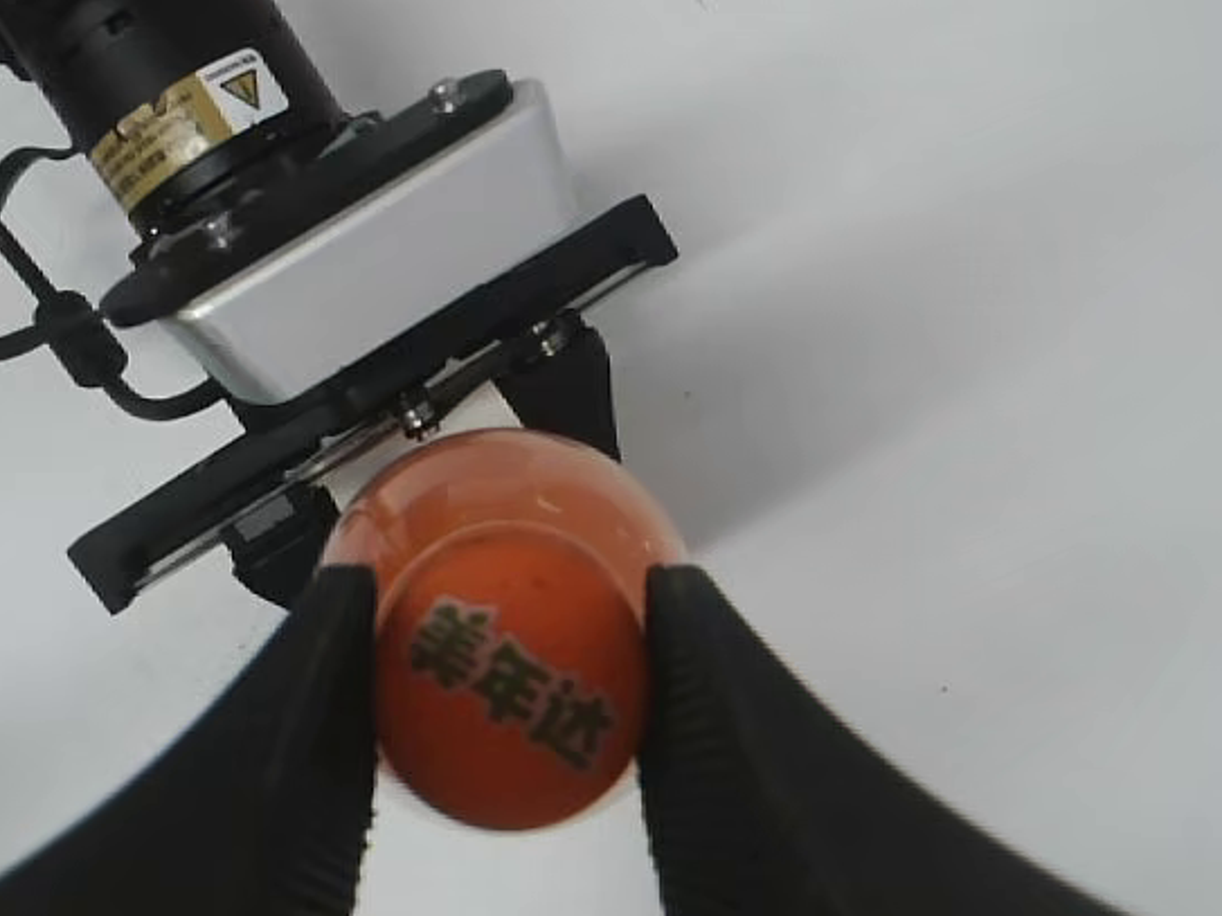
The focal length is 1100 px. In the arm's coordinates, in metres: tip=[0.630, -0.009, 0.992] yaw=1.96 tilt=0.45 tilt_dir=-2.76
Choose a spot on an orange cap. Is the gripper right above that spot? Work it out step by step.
Orange cap: pixel (509, 683)
Going straight down, the gripper lands at: (513, 657)
Gap right in the picture ≈ 0.000 m
Gap up in the picture ≈ 0.000 m
Picture right, in the arm's axes = (cos(yaw), sin(yaw)) = (cos(1.96), sin(1.96)) = (-0.379, 0.925)
Picture up, in the arm's axes = (-sin(yaw), cos(yaw)) = (-0.925, -0.379)
Move = gap right × picture right + gap up × picture up = 0.000 × (-0.379, 0.925) + 0.000 × (-0.925, -0.379) = (0.000, 0.000) m
New position = tip + move = (0.630, -0.009) + (0.000, 0.000) = (0.630, -0.009) m
Distance to move = √(0.000² + 0.000²) = 0.000 m
Lined up (within 0.02 m)? 0.000 < 0.02, so yes
